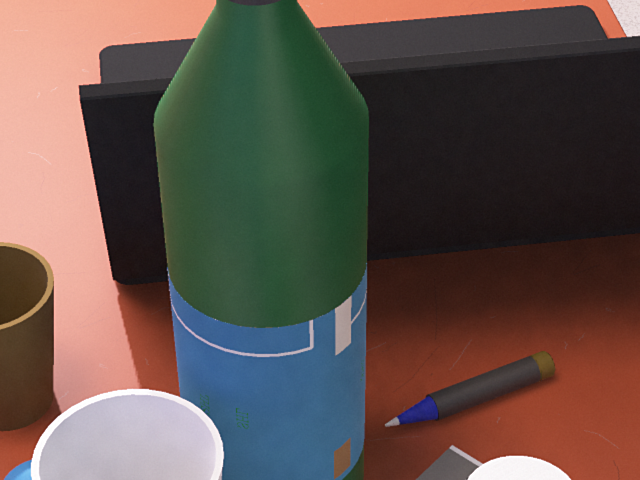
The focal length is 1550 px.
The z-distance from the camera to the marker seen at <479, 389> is 81.7 cm.
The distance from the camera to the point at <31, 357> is 78.3 cm.
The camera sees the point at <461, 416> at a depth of 82.0 cm.
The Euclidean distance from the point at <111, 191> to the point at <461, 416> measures 21.9 cm.
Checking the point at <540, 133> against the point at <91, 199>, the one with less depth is the point at <540, 133>.
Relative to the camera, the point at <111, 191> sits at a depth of 78.5 cm.
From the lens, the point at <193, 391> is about 69.9 cm away.
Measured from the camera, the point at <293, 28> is 59.2 cm away.
